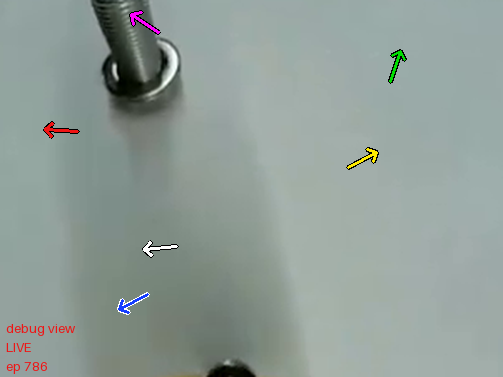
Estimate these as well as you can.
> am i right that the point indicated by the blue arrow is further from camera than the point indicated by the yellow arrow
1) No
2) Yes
1
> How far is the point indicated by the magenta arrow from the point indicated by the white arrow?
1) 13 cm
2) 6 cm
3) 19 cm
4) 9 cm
4
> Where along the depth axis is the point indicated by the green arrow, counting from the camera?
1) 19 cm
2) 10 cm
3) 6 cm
1
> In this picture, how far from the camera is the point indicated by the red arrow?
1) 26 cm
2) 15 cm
2
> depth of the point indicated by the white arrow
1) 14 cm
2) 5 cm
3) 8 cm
1
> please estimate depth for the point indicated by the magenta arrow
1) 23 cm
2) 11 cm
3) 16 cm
2
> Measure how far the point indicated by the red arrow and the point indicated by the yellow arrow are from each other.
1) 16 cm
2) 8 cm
1
